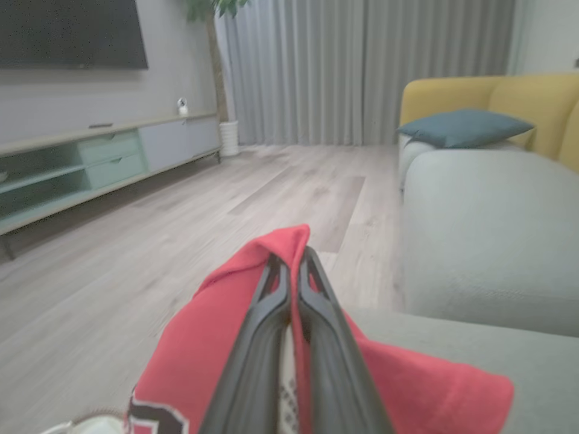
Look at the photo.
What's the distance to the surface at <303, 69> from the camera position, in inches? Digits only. 137.8
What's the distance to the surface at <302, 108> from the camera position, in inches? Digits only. 144.5
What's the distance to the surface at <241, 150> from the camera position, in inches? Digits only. 143.6
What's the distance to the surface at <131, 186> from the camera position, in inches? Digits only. 96.1
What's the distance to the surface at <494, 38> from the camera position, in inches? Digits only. 111.6
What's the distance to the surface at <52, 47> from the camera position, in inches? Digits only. 68.8
